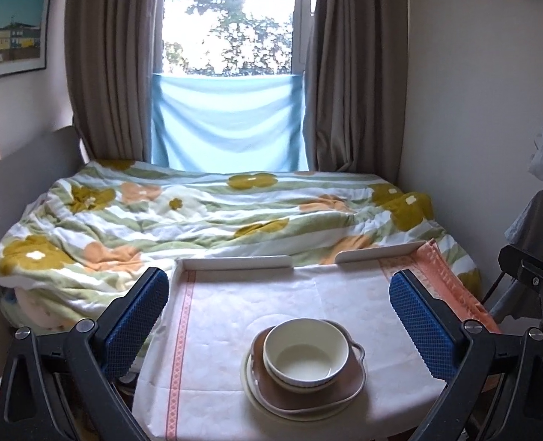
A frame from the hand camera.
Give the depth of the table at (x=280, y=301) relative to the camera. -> In this image, the depth of the table at (x=280, y=301) is roughly 53.0 centimetres.
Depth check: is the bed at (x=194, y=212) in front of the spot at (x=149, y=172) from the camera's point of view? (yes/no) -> yes
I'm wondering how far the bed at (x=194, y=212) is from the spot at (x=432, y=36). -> The spot at (x=432, y=36) and the bed at (x=194, y=212) are 158.4 centimetres apart.
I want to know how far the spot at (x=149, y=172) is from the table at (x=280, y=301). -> Between the spot at (x=149, y=172) and the table at (x=280, y=301), the distance is 129.9 centimetres.
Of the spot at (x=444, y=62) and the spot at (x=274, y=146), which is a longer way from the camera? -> Checking the spot at (x=444, y=62) against the spot at (x=274, y=146), the farther from the camera turns out to be the spot at (x=274, y=146).
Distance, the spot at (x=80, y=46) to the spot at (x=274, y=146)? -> The spot at (x=80, y=46) and the spot at (x=274, y=146) are 147.1 centimetres apart.
